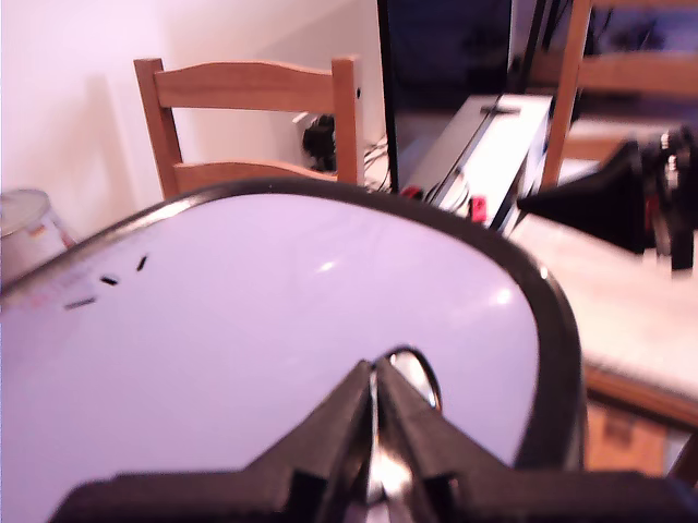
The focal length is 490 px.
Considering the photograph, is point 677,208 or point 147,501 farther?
point 677,208

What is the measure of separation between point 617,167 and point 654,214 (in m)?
0.04

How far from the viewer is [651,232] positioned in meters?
0.31

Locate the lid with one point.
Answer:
(272,327)

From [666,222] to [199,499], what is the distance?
319 mm

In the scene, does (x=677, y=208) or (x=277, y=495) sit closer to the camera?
(x=277, y=495)

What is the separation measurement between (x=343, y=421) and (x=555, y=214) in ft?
0.97

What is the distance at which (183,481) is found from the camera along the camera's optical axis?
0.06 metres

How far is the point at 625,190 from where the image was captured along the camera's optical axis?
31.4cm

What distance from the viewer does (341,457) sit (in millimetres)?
85

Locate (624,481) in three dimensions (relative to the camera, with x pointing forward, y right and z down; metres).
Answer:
(0.055, 0.030, 0.025)

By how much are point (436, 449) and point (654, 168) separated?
295 millimetres

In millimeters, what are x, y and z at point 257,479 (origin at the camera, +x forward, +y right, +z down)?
(57, -11, 26)

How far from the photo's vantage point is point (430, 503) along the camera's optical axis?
0.07 m

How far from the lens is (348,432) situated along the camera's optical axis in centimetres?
9.2

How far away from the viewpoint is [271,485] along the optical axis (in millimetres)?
56

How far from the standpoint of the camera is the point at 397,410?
10.0cm

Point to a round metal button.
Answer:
[414, 373]
